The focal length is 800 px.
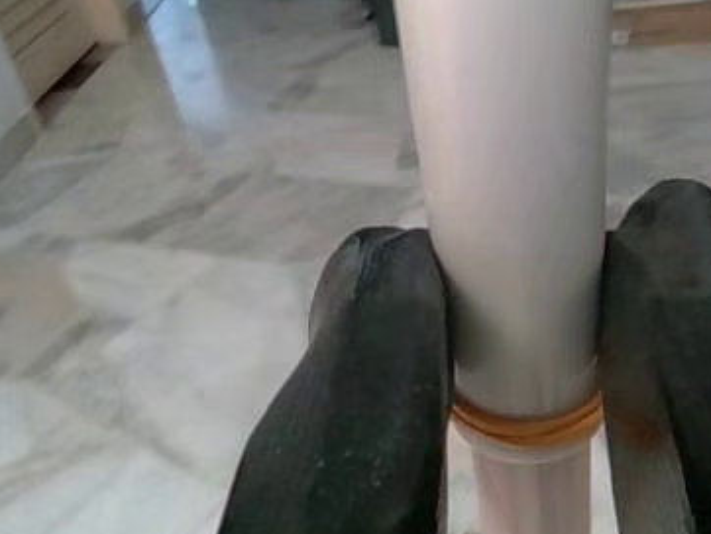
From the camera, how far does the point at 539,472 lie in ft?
0.35

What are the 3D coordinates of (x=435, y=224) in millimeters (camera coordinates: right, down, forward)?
(9, -5, 90)

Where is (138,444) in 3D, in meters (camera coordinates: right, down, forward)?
(-0.295, 0.244, 1.169)

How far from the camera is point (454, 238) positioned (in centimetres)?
8.6

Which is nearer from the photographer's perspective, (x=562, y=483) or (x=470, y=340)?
(x=470, y=340)

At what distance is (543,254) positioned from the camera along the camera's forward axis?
3.31 inches

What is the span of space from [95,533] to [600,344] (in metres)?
1.08

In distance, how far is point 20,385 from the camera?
4.339 ft

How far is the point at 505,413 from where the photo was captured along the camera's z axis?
9.4 cm

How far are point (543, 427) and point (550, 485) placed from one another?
2.0cm

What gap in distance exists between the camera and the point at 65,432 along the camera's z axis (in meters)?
1.22

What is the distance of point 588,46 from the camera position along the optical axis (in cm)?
7.4

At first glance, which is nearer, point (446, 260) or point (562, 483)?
point (446, 260)

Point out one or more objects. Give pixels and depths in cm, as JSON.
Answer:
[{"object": "pale broom handle", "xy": [505, 83], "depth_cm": 7.3}]

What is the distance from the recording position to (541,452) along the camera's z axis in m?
0.10

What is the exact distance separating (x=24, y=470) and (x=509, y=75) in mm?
1230

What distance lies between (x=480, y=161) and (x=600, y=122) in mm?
15
